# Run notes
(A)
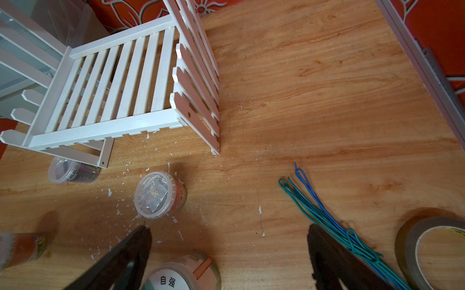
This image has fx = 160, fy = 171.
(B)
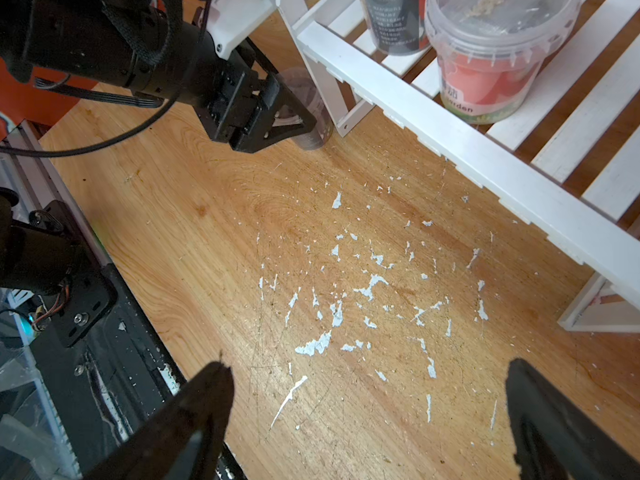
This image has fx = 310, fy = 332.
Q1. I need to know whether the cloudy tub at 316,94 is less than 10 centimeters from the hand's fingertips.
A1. nope

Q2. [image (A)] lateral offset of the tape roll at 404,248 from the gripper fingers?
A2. right by 21.5 centimeters

